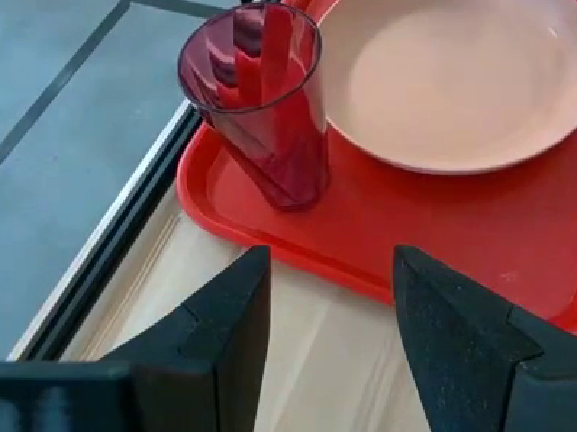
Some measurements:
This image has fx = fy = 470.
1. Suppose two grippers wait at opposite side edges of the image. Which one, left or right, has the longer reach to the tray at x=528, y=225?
Left.
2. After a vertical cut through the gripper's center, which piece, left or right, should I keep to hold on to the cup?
Left.
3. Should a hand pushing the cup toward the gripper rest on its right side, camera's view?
No.
